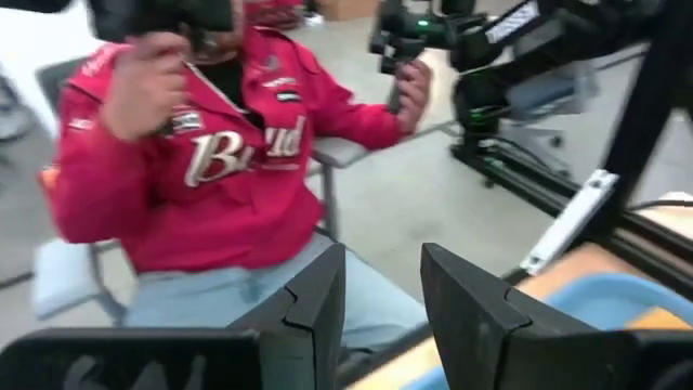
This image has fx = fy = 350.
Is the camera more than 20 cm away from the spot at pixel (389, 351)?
yep
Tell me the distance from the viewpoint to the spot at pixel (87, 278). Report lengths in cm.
60.3 cm
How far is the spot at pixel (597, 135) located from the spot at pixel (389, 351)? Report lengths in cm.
229.9 cm
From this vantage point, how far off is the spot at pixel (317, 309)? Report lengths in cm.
6.3 cm
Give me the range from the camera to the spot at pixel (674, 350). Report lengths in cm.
3.4 cm
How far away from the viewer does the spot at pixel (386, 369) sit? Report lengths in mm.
371 mm
